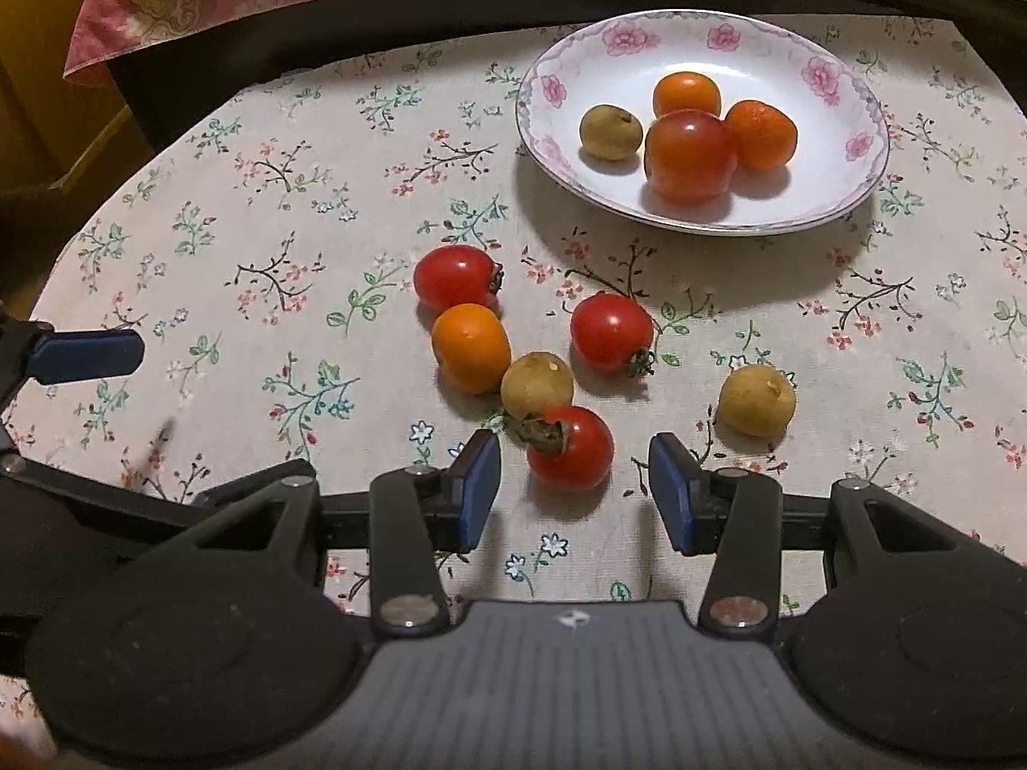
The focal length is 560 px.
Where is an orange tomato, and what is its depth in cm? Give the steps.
Location: (469, 340)
Edges: (458, 305), (485, 392)
Size in pixels = √((485 - 458)² + (392 - 305)²) = 91 px
True size ≈ 3.2 cm
Depth = focal length × true size / size in pixels = 560 × 3.2 / 91 = 19.7 cm
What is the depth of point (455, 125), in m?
0.302
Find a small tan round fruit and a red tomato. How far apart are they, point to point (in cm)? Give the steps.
Small tan round fruit: at (758, 401), depth ≈ 18.0 cm
Red tomato: at (612, 326), depth ≈ 19.7 cm
Offset across the image ≈ 5.4 cm
Depth offset = 19.7 - 18.0 = 1.7 cm
Distance = √(offset across the image² + depth offset²) = √(5.4² + 1.7²) = 5.7 cm
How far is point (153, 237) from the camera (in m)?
0.272
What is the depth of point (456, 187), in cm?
27.3
